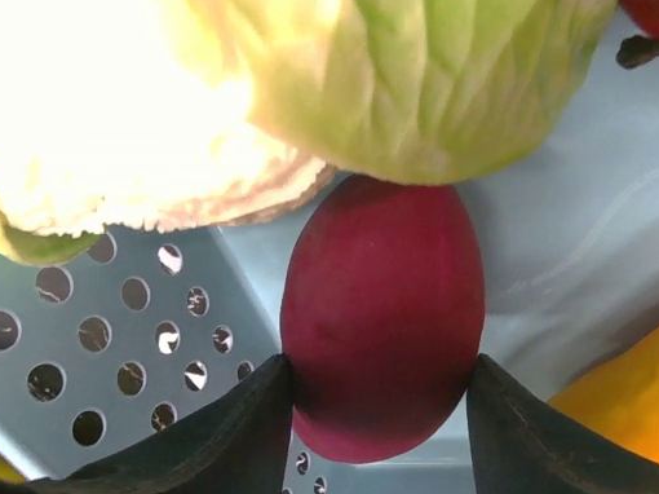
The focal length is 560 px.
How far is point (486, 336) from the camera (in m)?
0.171
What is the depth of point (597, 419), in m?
0.134
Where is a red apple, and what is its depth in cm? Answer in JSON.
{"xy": [384, 289], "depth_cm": 11.3}
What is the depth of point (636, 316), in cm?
15.4
